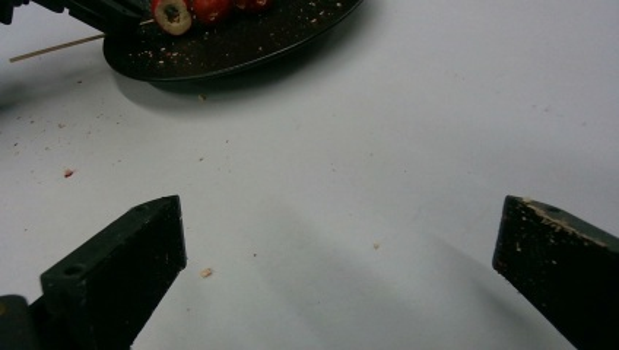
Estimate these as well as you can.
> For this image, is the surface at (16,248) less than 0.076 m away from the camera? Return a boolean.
False
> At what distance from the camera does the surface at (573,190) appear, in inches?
4.7 in.
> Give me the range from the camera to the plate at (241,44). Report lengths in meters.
0.211 m.
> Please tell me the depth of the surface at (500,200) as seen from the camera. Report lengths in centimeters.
12.2 cm.
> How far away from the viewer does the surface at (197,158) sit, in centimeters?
17.0 cm.
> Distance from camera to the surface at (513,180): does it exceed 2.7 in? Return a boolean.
True
